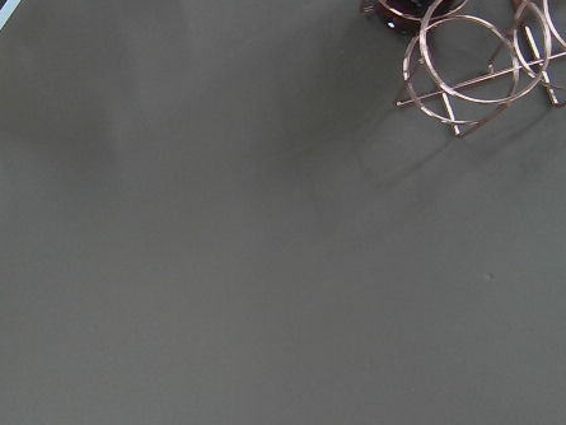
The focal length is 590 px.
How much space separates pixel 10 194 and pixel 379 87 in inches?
13.06

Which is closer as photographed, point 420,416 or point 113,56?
point 420,416

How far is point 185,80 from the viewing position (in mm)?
514

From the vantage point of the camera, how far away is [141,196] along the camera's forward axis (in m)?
0.50

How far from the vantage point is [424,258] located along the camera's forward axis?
49.8 cm

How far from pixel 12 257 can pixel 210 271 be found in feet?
0.56

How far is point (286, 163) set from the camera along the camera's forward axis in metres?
0.51

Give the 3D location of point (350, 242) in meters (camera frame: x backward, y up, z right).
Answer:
(-0.499, -0.025, 0.057)

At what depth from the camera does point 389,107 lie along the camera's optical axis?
0.51m

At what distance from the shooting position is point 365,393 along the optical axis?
0.49 meters

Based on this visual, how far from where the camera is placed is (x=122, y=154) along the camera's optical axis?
0.51m

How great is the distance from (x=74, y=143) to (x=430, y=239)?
31.6cm

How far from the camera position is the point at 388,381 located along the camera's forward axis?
0.49 meters

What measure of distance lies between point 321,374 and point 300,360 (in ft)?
0.07

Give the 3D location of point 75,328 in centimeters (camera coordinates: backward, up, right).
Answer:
(-49.2, -9.8, -17.5)

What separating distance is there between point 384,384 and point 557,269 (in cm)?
17.2

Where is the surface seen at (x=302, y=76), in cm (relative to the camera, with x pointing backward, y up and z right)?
(-51.5, 11.8, 1.6)

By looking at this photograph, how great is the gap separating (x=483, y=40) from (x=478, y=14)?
0.02 m

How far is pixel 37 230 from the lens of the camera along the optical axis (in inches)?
19.72
